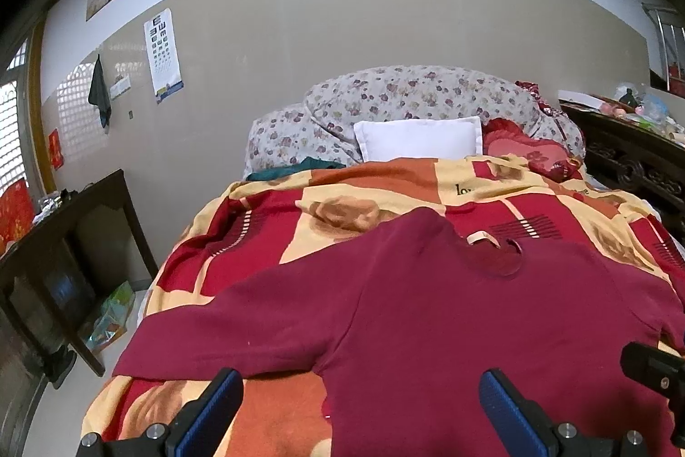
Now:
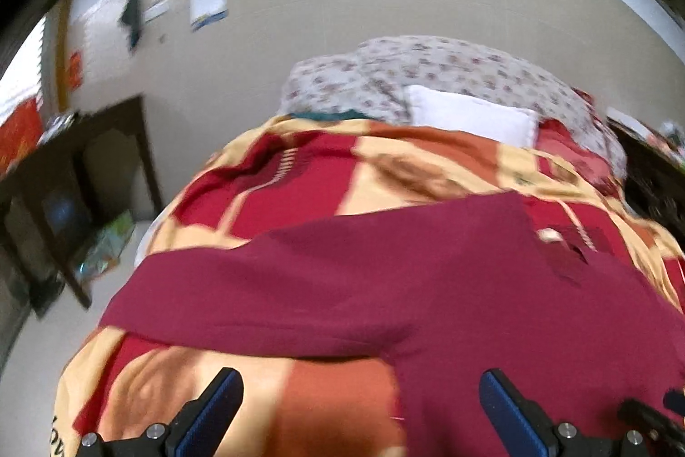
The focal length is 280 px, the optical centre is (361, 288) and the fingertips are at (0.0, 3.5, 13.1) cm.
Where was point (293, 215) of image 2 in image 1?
[249, 269]
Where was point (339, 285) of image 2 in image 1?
[278, 318]
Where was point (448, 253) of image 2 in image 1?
[362, 277]
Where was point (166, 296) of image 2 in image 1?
[160, 346]
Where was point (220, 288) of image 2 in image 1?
[196, 334]
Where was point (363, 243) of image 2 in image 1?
[295, 283]
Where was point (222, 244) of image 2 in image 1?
[198, 301]
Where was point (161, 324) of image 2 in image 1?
[157, 366]
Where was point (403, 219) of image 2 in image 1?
[327, 257]
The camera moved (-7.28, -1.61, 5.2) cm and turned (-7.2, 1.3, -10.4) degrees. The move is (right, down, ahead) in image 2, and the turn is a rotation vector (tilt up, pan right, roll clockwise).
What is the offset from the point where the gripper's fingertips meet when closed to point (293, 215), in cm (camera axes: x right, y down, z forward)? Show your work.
Match in image 1: (249, 269)
Lens distortion: too large to triangulate
Depth by eye ≈ 27.3 cm
Right of the camera ≈ -7.0 cm
Down from the camera ≈ -7.5 cm
Offset = (right, down, depth) - fingertips = (-7.0, -7.5, 27.3) - (0.0, 3.5, 13.1) = (-7.0, -11.0, 14.2) cm
Is that point where the fingertips would close? no
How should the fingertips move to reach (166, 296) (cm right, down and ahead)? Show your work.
Match in image 1: (160, 346)
Lens distortion: too large to triangulate
Depth by eye ≈ 21.2 cm
Right of the camera ≈ -17.9 cm
Down from the camera ≈ 0.7 cm
Offset = (right, down, depth) - fingertips = (-17.9, 0.7, 21.2) - (0.0, 3.5, 13.1) = (-17.9, -2.8, 8.1) cm
Is that point where the fingertips would close? no
